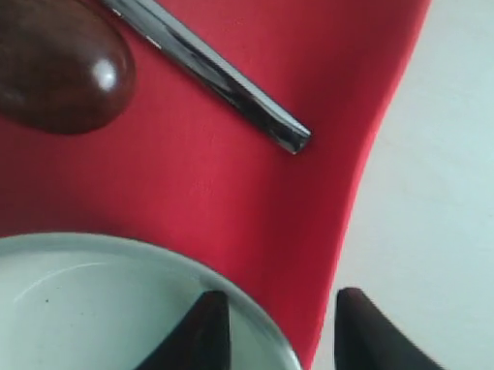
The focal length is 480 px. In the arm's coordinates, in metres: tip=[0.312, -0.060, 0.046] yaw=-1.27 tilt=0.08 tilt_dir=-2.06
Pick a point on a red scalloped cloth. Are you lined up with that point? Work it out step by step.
Red scalloped cloth: at (209, 193)
Spot straight below the gripper: (269, 226)
Offset right in the image ≈ -0.021 m
Offset up in the image ≈ 0.012 m
Image right, in the arm's axes = (cos(yaw), sin(yaw)) = (cos(-1.27), sin(-1.27)) = (0.296, -0.955)
Image up, in the arm's axes = (-sin(yaw), cos(yaw)) = (0.955, 0.296)
Move = offset right · image right + offset up · image up = -0.021 · (0.296, -0.955) + 0.012 · (0.955, 0.296) = (0.005, 0.024) m
New position = tip + move = (0.312, -0.060) + (0.005, 0.024) = (0.317, -0.036) m
Length of the move = √(0.005² + 0.024²) = 0.025 m
Lined up (within 0.02 m)? 0.025 ≥ 0.02, so no
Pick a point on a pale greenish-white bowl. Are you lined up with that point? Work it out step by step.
Pale greenish-white bowl: at (83, 347)
Spot straight below the gripper: (269, 226)
Offset right in the image ≈ -0.064 m
Offset up in the image ≈ -0.038 m
Image right, in the arm's axes = (cos(yaw), sin(yaw)) = (cos(-1.27), sin(-1.27)) = (0.296, -0.955)
Image up, in the arm's axes = (-sin(yaw), cos(yaw)) = (0.955, 0.296)
Move = offset right · image right + offset up · image up = -0.064 · (0.296, -0.955) + (-0.038) · (0.955, 0.296) = (-0.055, 0.050) m
New position = tip + move = (0.312, -0.060) + (-0.055, 0.050) = (0.257, -0.010) m
Length of the move = √((-0.055)² + 0.050²) = 0.074 m
Lined up (within 0.02 m)? 0.074 ≥ 0.02, so no
